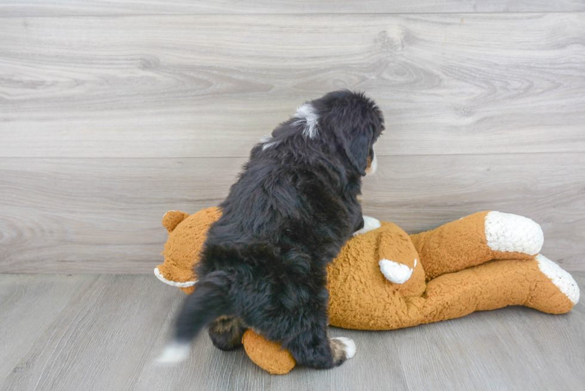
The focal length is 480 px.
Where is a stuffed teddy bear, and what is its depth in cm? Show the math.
Pixel: (405, 273)
Endpoints: (157, 276), (566, 273)
Span in the image = √((566 − 157)² + (276 − 273)²) = 409 px
Physical span ≈ 53.0 cm
Distance = focal length × physical span / span in the image = 480 × 53.0 / 409 = 62.2 cm
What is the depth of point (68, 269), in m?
0.793
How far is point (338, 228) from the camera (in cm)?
55.9
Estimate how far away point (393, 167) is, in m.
0.720
